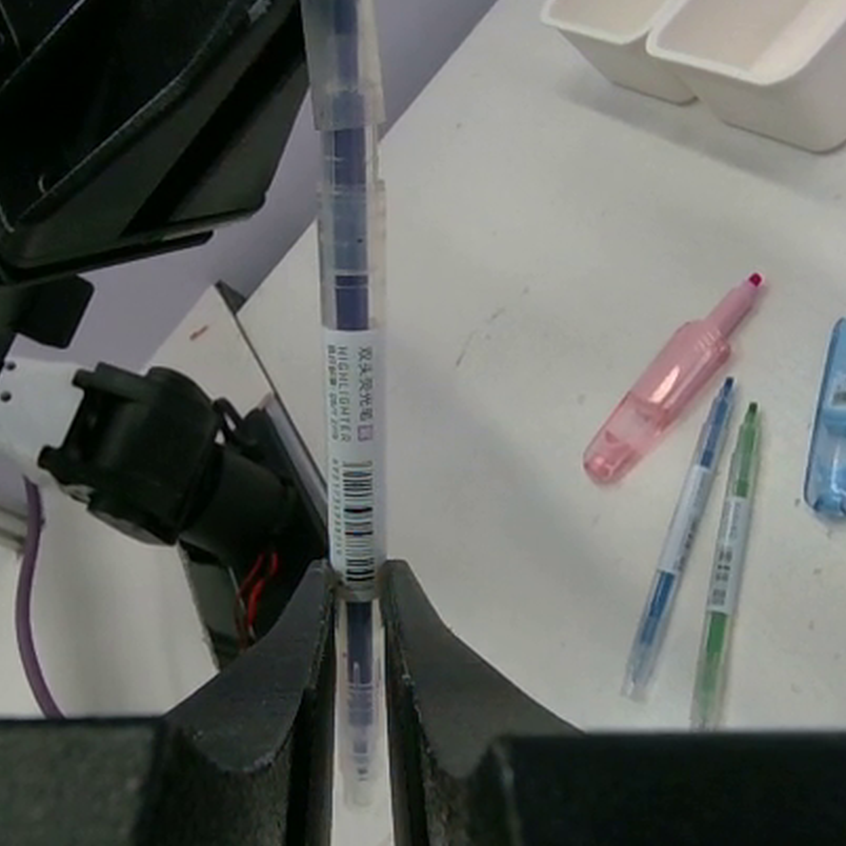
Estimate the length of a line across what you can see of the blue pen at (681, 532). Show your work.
Real size: about 14.3 cm
Edges: (631, 697), (729, 380)
Size in the image = sqrt((729 - 631)^2 + (697 - 380)^2) = 332 px
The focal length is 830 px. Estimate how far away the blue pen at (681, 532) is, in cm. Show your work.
Distance = focal length * real size / size in the image = 830 * 14.3 / 332 = 35.8 cm
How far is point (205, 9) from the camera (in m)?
0.111
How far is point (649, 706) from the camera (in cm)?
32.7
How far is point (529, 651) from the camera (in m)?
0.375
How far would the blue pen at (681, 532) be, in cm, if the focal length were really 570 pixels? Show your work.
Distance = focal length * real size / size in the image = 570 * 14.3 / 332 = 24.6 cm
